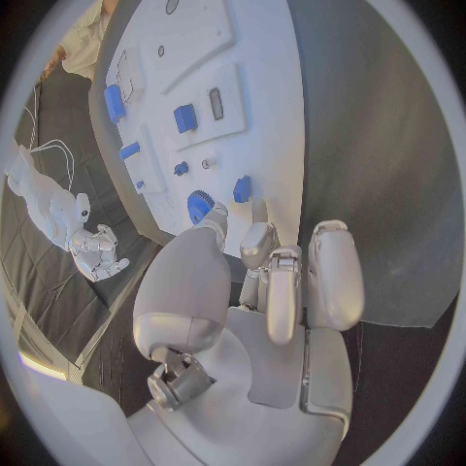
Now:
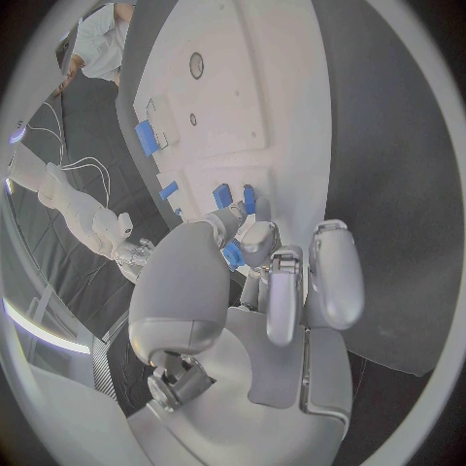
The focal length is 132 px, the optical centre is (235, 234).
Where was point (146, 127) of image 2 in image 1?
[114, 89]
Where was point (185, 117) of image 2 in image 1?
[154, 53]
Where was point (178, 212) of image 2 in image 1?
[140, 185]
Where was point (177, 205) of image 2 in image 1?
[139, 176]
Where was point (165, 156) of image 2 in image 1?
[130, 121]
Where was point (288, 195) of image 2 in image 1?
[259, 88]
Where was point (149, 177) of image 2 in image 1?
[114, 165]
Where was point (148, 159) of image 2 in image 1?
[113, 140]
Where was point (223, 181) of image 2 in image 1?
[187, 103]
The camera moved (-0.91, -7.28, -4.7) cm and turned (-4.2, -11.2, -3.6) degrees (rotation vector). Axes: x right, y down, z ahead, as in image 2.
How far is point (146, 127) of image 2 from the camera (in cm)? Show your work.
Same point in image 1: (114, 89)
Lens distortion: too large to triangulate
Depth by eye ≈ 20.4 cm
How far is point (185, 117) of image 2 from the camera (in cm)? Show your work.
Same point in image 1: (154, 53)
Lens distortion: too large to triangulate
Depth by eye ≈ 14.0 cm
